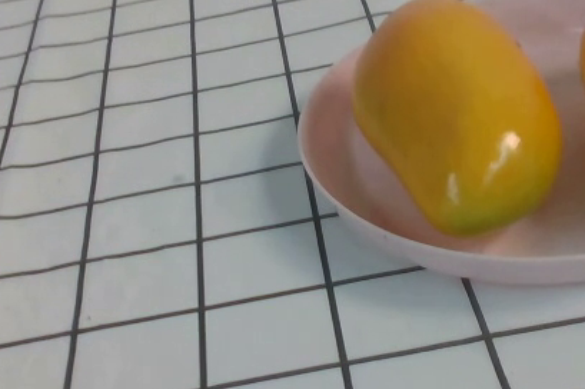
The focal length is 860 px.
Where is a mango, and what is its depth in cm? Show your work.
Position in the image: (452, 105)
Edge pixels: (390, 166), (529, 61)
Apparent size = √((529 - 390)² + (166 - 61)²) = 174 px
Physical size ≈ 6.1 cm
Depth = focal length × physical size / apparent size = 860 × 6.1 / 174 = 30.1 cm
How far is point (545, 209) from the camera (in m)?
0.318
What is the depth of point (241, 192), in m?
0.367
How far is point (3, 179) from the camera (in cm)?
40.7
